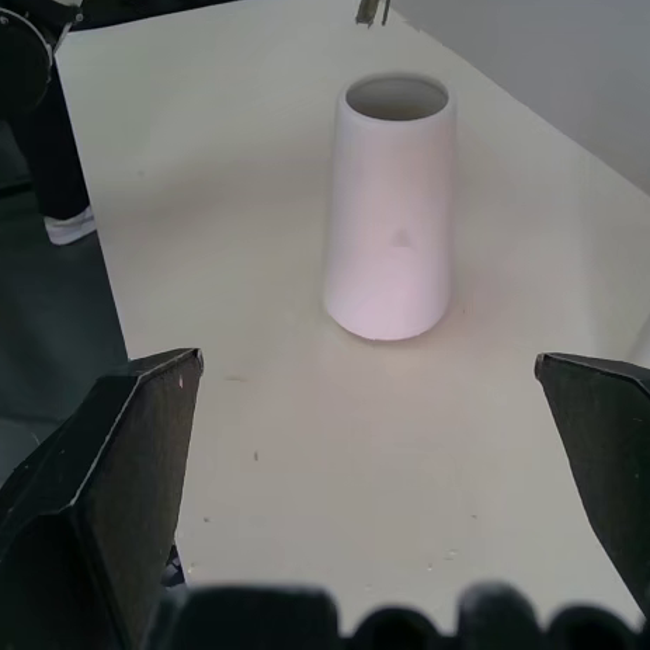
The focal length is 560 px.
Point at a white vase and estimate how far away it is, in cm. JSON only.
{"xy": [388, 285], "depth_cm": 30.7}
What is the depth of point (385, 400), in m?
0.320
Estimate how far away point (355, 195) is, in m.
0.275
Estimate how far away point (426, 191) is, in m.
0.276
